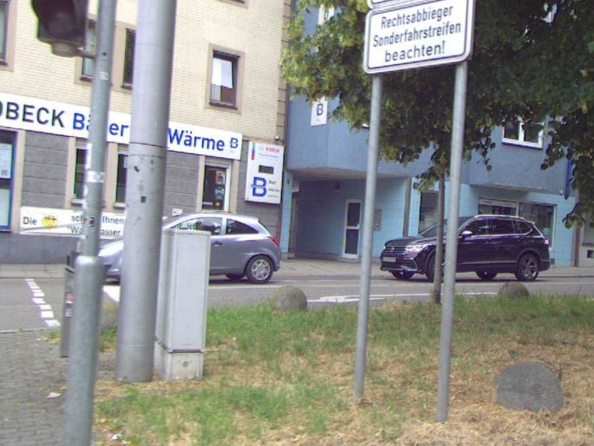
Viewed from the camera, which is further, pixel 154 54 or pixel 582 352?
pixel 582 352

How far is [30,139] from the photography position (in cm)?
1779

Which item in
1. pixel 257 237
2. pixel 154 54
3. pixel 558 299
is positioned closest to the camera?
pixel 154 54

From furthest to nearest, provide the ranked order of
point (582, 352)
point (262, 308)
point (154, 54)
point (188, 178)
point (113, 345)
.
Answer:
point (188, 178) → point (262, 308) → point (113, 345) → point (582, 352) → point (154, 54)

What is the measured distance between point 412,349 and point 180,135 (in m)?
14.8

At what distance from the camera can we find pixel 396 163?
6.92 metres

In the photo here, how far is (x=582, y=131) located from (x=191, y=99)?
14.8 m

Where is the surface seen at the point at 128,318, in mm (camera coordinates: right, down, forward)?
(-1437, 781, 5781)

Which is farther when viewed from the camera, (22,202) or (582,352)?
(22,202)

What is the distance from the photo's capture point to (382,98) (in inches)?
227

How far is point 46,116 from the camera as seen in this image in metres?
18.0

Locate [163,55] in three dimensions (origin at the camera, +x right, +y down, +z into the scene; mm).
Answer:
(-1118, -1351, 5694)

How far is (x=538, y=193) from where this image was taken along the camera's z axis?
2367cm

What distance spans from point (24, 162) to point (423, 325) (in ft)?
44.9

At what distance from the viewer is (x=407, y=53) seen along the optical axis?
4768mm

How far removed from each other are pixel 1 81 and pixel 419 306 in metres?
13.5

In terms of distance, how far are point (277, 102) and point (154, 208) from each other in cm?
1655

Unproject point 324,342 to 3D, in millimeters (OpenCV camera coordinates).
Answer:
(284, 1178, 6884)

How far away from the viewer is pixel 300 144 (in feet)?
70.1

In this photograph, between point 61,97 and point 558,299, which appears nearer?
point 558,299

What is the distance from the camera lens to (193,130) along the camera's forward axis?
2036 centimetres

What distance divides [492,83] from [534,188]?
19.2 meters

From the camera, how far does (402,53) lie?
4727 mm
